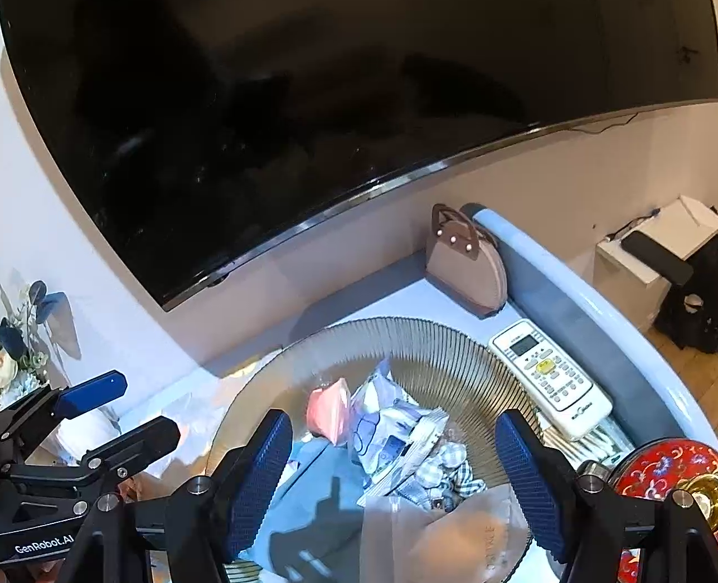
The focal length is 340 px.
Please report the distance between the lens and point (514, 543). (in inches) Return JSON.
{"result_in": 5.3}
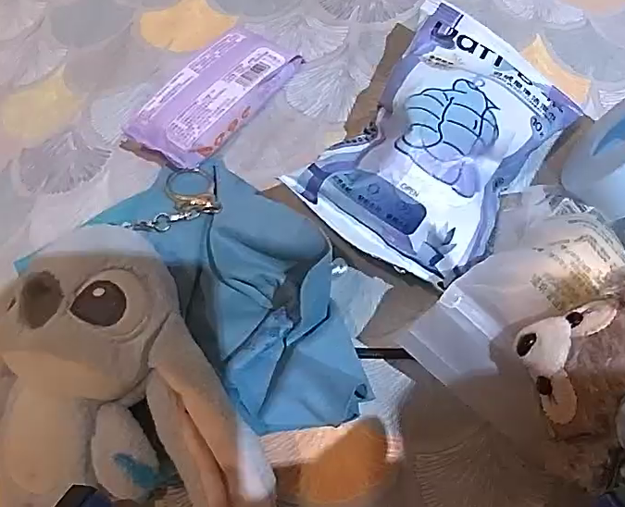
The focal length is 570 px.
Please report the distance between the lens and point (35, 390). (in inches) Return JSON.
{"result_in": 6.8}
